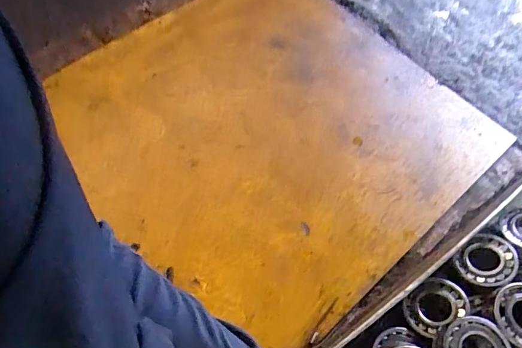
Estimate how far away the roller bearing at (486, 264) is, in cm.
79.5
